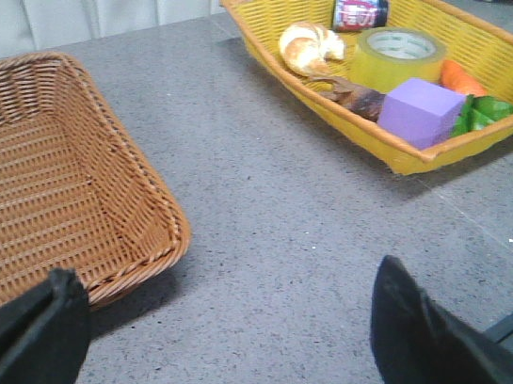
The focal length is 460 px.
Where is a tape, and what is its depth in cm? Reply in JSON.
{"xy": [380, 49], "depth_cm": 61.6}
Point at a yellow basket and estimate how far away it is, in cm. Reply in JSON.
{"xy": [502, 60], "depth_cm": 58.2}
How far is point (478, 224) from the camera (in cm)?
43.8
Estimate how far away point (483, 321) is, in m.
0.36
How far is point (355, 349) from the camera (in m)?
0.34
